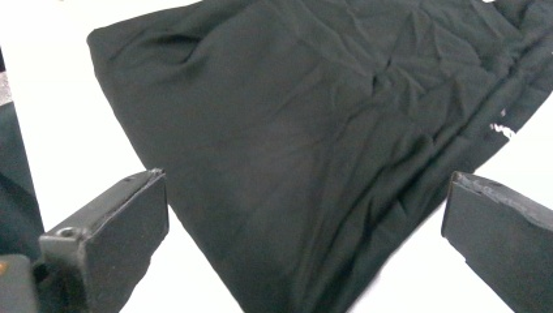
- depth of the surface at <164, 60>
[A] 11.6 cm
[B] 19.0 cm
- [B] 19.0 cm
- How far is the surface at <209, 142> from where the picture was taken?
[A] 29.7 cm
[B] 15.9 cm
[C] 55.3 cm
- [B] 15.9 cm
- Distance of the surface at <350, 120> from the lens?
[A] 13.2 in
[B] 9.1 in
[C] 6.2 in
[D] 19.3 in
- [C] 6.2 in
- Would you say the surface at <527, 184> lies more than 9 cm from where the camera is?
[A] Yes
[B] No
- [A] Yes
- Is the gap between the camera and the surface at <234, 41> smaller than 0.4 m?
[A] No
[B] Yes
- [B] Yes
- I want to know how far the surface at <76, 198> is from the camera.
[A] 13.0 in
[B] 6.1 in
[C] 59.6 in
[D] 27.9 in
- [B] 6.1 in
